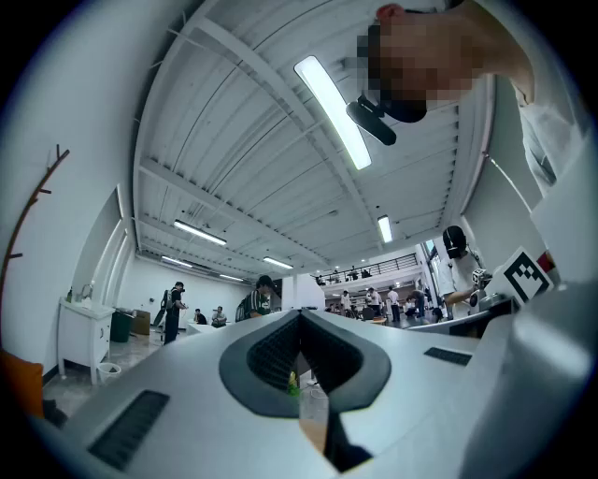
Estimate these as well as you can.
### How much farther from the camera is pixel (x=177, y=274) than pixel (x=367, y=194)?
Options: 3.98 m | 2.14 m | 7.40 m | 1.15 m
2.14 m

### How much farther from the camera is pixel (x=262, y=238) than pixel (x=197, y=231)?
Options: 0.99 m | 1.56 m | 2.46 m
0.99 m

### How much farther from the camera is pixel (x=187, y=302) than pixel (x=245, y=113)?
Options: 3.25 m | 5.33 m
3.25 m

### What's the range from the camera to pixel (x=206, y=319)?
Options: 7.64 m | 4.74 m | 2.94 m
4.74 m

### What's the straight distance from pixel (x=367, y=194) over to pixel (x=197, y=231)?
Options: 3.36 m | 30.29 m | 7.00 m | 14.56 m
3.36 m

